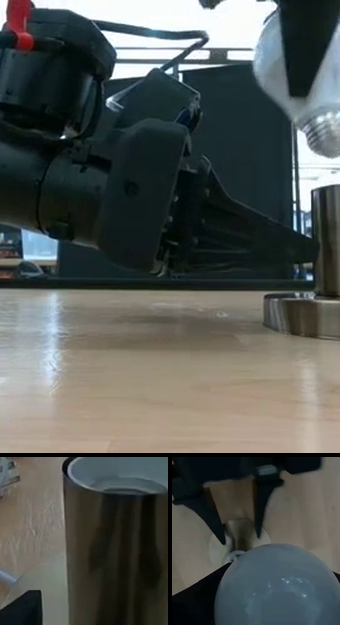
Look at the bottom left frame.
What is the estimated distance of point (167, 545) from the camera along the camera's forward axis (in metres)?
0.108

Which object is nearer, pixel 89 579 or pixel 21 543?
pixel 89 579

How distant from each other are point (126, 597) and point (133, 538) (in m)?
0.024

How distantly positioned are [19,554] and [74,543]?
0.096 meters

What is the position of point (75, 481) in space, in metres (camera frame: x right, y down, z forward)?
(-0.002, -0.017, 0.102)

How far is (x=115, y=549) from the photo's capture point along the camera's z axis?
0.106m

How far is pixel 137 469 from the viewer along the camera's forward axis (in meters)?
0.117

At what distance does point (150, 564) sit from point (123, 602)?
0.057 ft

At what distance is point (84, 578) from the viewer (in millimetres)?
119

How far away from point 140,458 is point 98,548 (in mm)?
34

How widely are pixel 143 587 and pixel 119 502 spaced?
32 millimetres

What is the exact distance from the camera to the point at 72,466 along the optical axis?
0.359 feet

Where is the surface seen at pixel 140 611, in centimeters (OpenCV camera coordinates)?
(1.9, 2.4, 12.1)

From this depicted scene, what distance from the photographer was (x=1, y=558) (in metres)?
0.200

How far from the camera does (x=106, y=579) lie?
114 mm

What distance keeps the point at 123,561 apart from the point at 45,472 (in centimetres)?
21.1

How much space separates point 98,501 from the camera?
0.099 metres

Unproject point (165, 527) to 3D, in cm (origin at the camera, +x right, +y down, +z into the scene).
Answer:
(2.3, -0.4, 10.3)

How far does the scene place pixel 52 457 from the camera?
1.095 feet
